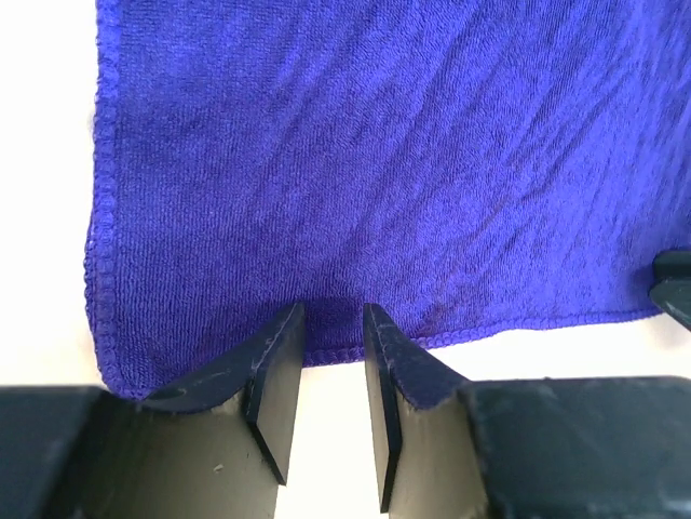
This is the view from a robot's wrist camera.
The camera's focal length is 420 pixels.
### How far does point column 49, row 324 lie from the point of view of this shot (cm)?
12.5 cm

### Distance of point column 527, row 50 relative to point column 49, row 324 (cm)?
19.6 cm

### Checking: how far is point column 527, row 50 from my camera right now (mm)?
167 mm

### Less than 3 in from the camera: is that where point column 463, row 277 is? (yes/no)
No

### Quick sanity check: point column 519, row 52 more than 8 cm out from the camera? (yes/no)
Yes

